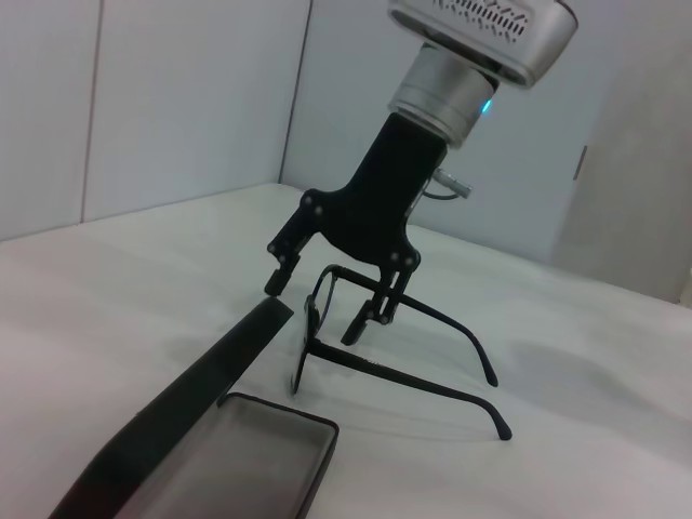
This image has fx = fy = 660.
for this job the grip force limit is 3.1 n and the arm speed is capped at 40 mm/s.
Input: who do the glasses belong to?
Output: i can't tell from the photo who owns them.
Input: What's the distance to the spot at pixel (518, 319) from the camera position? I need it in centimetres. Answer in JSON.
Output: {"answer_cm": 63.5}
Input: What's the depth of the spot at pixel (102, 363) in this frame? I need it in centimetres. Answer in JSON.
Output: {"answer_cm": 39.8}
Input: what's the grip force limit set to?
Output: 3.1 n
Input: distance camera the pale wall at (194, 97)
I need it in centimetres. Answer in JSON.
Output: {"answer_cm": 69.8}
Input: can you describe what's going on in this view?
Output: a robot arm with a black gripper is reaching down over a pair of dark-framed glasses on a white surface. a long black piece and a grey tray-like shape with a dark rim come in from the lower left. pale panels stand behind it all.
